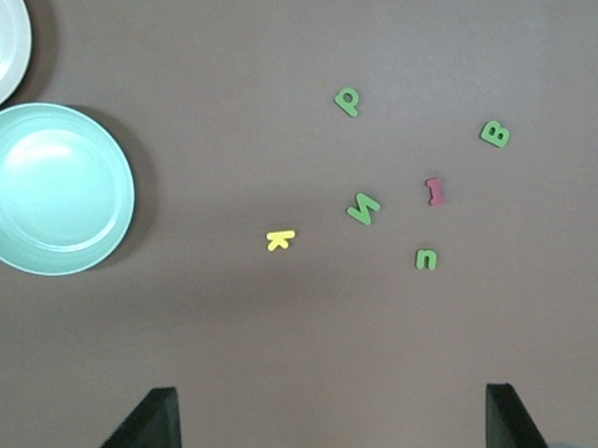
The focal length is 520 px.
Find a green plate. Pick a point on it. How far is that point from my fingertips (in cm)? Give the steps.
Where the fingertips would meet: pixel (333, 393), depth: about 16.4 cm
Green plate: pixel (46, 184), depth: about 60.9 cm
Forward = object depth - fingertip depth = 60.9 - 16.4 = 44.5 cm
Right of the fingertips: about -36.8 cm
Down from the fingertips: about -8.2 cm
Distance = sqrt(forward^2 + right^2 + down^2) = sqrt(44.5^2 + (-36.8)^2 + (-8.2)^2) = 58.3 cm
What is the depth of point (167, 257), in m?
0.63
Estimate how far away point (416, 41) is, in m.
0.60
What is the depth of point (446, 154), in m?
0.62
